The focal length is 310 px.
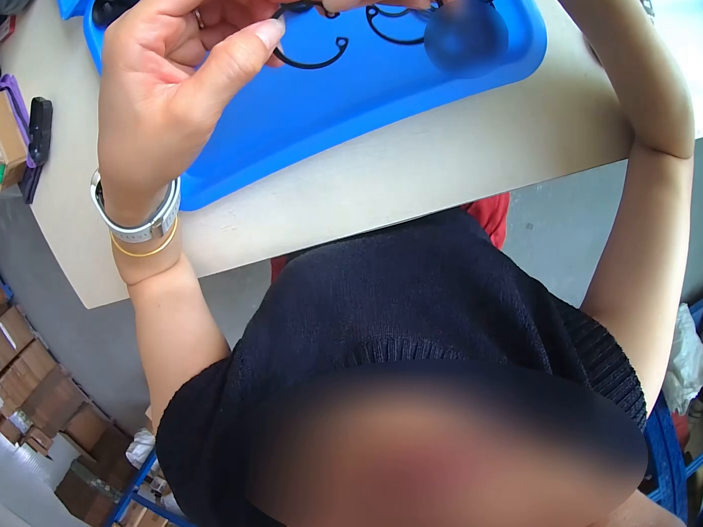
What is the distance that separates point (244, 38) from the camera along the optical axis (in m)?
0.091

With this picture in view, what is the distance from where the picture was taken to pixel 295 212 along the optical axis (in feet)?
0.960

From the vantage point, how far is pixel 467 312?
20.1 cm

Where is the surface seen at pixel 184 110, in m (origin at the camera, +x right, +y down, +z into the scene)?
(-0.060, -0.056, 0.091)

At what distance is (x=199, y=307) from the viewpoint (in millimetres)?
276

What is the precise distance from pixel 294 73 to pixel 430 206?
162mm

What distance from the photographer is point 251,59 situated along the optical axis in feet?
0.304

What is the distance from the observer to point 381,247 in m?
0.269

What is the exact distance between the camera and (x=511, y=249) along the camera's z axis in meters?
1.044

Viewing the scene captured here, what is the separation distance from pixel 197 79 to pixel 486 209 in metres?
0.415

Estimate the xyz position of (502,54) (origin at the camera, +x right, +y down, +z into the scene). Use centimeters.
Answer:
(11.9, -15.0, 17.1)

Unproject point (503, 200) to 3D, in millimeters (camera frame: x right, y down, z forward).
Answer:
(229, -89, 414)

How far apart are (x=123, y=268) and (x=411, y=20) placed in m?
0.347

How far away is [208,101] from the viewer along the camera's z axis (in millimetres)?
93

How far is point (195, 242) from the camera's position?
0.332 metres
